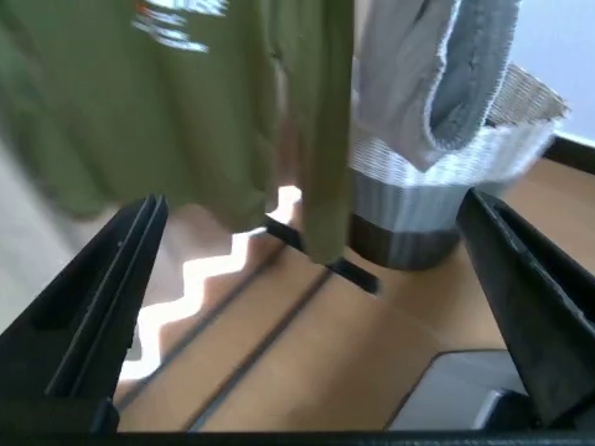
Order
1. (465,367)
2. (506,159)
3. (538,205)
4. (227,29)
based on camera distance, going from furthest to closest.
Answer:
(538,205) > (506,159) > (465,367) > (227,29)

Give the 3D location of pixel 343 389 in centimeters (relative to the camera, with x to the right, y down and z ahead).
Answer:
(10.1, 36.5, 89.1)

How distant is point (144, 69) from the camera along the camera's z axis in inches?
19.78

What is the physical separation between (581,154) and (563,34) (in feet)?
1.33

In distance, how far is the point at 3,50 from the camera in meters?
0.46

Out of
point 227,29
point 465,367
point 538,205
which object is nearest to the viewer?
point 227,29

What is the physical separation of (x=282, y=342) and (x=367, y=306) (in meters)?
0.23

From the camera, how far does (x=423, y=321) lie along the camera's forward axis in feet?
3.26

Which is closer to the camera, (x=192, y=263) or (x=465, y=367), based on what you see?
(x=465, y=367)

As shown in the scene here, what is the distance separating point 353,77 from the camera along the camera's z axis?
52.3 cm

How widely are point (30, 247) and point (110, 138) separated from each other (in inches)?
8.16

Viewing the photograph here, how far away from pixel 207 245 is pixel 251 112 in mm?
547

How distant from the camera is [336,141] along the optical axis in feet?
1.90

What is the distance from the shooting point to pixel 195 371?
931 millimetres

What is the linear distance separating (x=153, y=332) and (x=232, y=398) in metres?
0.27

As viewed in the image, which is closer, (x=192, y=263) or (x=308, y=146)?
(x=308, y=146)

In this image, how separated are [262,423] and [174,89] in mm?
687

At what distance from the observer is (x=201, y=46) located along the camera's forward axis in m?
0.47

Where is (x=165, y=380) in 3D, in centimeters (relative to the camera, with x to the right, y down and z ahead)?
(-30.4, 36.3, 91.9)

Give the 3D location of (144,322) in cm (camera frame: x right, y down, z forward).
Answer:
(-38.8, 25.2, 101.1)

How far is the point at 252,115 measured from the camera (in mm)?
542

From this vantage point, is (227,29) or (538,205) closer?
(227,29)

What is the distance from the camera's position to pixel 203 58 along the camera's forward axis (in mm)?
478
